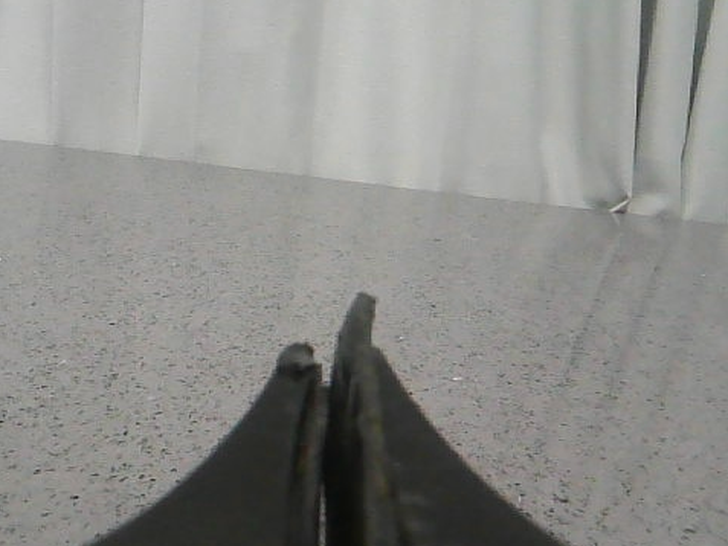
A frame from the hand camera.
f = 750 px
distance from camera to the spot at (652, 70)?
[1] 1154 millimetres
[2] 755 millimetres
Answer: 2
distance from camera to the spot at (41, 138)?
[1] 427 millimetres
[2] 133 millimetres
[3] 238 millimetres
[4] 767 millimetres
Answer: 4
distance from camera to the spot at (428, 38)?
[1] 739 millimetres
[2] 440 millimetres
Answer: 1
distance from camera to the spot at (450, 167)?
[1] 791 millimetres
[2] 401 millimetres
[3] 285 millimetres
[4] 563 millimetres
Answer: 1
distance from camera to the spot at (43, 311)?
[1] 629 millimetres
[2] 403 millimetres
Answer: 2
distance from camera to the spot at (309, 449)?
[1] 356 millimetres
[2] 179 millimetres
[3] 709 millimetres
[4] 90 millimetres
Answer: 4
